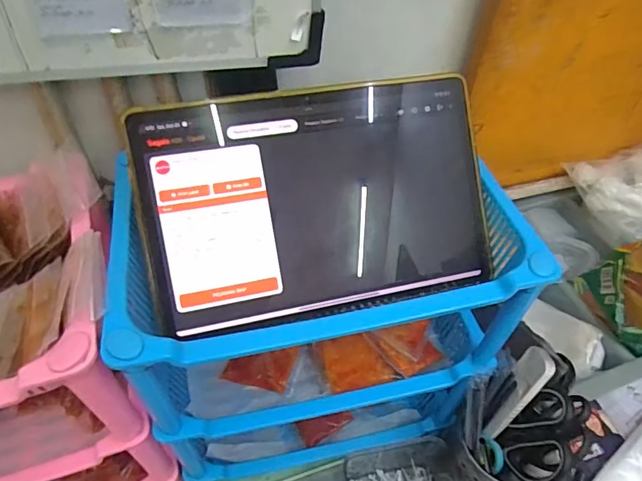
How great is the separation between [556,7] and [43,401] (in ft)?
2.113

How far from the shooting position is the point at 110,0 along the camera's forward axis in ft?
1.091

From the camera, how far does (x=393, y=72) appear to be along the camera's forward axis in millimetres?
490

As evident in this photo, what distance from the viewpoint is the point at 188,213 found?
31.7 centimetres

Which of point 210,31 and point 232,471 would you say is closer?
point 210,31

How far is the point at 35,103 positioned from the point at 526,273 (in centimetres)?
41.8

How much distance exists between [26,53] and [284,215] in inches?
8.92

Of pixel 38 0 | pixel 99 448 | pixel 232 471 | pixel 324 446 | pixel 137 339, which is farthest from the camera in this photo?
pixel 324 446

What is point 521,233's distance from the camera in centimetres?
33.9

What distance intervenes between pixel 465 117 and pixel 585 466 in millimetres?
433

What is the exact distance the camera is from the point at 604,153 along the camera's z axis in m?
0.707

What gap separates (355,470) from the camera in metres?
0.538

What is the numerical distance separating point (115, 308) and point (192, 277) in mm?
53

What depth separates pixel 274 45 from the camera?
390 mm

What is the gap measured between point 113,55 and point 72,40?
0.029m

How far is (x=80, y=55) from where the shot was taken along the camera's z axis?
0.349 m

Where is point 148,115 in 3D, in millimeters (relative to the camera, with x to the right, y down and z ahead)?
(-117, -85, 311)

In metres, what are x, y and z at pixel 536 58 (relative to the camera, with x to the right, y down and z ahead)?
(0.245, -0.208, 0.522)

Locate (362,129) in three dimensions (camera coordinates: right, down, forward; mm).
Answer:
(31, -83, 343)

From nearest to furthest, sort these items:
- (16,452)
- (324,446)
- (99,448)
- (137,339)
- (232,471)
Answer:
1. (137,339)
2. (99,448)
3. (16,452)
4. (232,471)
5. (324,446)

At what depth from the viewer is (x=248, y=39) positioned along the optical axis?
1.252ft

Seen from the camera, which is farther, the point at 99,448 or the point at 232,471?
the point at 232,471

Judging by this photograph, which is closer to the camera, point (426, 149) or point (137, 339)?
point (137, 339)
